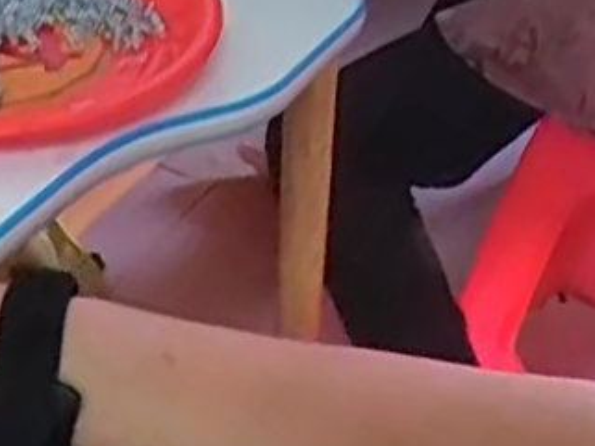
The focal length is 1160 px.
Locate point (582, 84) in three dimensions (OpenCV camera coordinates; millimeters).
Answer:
(219, -107, 936)

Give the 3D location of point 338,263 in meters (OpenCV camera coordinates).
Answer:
(0.035, 0.036, 1.042)

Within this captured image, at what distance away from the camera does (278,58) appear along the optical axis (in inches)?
29.10

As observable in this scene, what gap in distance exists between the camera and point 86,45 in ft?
1.893

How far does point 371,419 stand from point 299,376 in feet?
0.085

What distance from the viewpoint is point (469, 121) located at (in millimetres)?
1141

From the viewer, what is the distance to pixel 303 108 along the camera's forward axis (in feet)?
2.847

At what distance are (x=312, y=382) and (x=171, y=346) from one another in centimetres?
4.6

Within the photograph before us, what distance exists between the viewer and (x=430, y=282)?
104.3 centimetres

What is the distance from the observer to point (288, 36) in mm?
721

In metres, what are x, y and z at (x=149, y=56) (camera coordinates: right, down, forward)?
(-0.074, -0.083, 0.577)

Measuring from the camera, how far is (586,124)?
98.6 centimetres

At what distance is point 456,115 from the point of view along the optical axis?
1.146 m

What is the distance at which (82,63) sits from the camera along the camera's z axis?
1.854 ft
